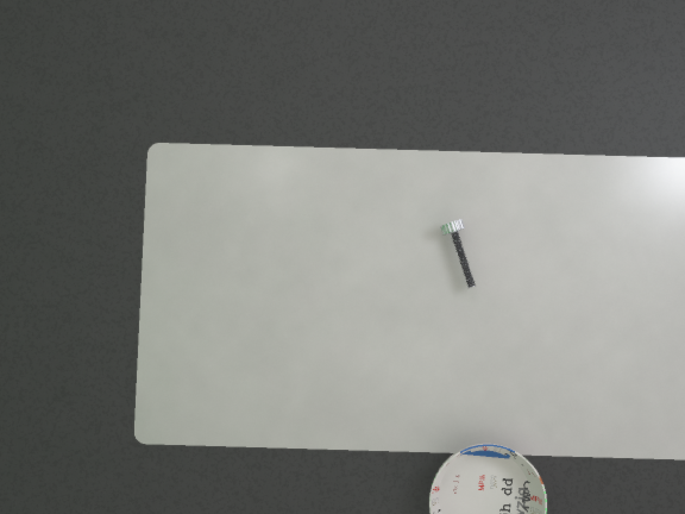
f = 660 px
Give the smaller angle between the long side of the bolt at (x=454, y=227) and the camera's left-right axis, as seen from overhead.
72°

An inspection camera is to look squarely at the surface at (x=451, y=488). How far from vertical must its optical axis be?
0°

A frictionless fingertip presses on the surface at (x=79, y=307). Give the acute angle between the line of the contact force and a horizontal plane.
90°

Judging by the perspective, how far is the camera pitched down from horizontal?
86°

